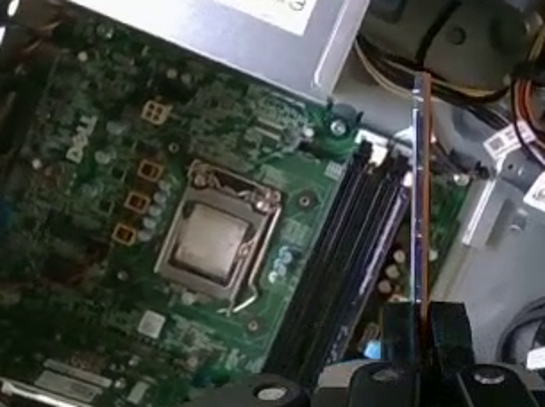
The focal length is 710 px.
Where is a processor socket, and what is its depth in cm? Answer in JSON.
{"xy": [226, 218], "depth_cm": 37.6}
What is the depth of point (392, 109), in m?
0.387
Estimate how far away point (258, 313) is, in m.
0.387
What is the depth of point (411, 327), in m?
0.151
